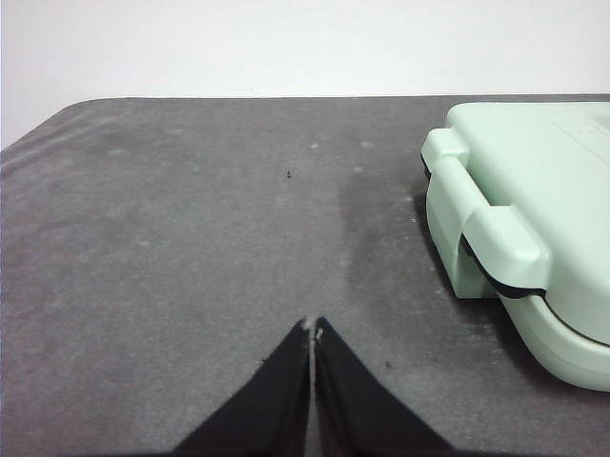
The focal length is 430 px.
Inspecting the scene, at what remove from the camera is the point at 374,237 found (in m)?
0.359

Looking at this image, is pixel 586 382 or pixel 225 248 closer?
pixel 586 382

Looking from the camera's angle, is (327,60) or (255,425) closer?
(255,425)

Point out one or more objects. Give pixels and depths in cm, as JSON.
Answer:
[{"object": "dark grey table", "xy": [192, 239], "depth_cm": 35.8}]

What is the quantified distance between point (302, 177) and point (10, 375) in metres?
0.294

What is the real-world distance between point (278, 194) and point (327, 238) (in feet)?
0.284

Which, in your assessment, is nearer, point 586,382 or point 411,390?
point 586,382

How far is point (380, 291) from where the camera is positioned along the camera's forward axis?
11.95 inches

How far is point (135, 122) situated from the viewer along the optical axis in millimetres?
591

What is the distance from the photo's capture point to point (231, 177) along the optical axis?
1.480ft

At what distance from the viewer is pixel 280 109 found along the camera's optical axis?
0.633 metres

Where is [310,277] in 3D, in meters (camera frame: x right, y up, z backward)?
(-0.001, -0.036, -0.316)

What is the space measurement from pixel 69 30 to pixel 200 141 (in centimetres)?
29.1

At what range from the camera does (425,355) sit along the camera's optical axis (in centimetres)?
25.6

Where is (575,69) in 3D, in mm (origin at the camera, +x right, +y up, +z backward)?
(407, 248, -672)

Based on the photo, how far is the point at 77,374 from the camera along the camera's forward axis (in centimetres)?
24.7

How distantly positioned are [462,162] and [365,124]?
0.284m

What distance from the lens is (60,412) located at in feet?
0.746
